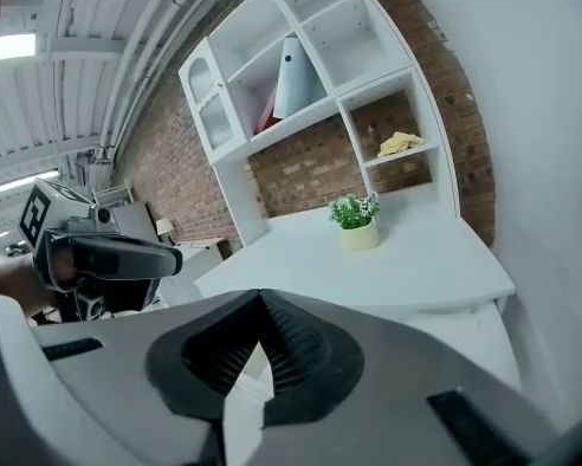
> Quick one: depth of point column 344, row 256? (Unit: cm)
approx. 60.2 centimetres
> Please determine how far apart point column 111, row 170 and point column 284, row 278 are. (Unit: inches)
approx. 172.3 inches
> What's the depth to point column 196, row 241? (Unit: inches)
approx. 66.0 inches
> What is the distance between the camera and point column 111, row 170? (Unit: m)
approx. 2.490 metres
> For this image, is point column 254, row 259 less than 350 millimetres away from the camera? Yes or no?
no
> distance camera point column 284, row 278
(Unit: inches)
approx. 23.6 inches
